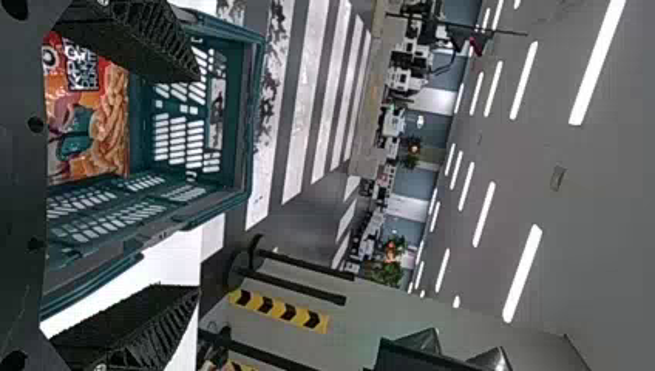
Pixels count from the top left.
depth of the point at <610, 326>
7.6 feet
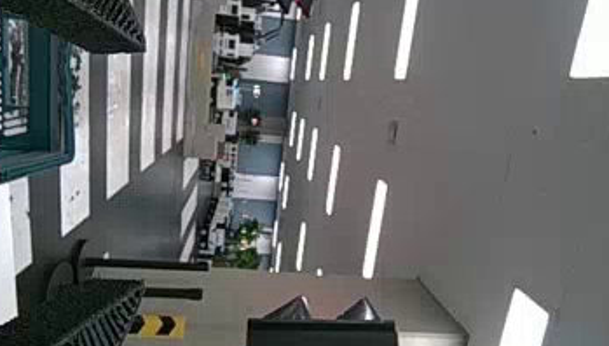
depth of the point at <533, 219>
7.1 feet
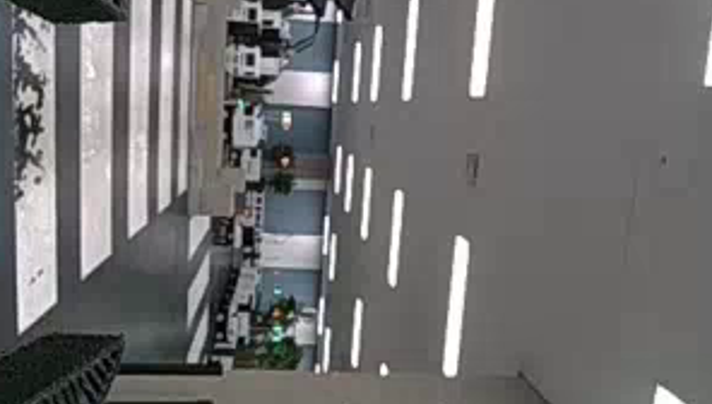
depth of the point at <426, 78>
18.9 feet
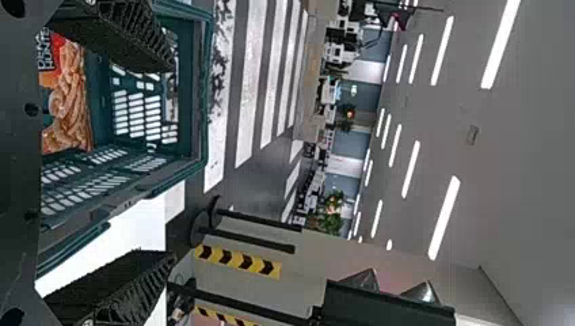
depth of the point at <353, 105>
43.8 feet
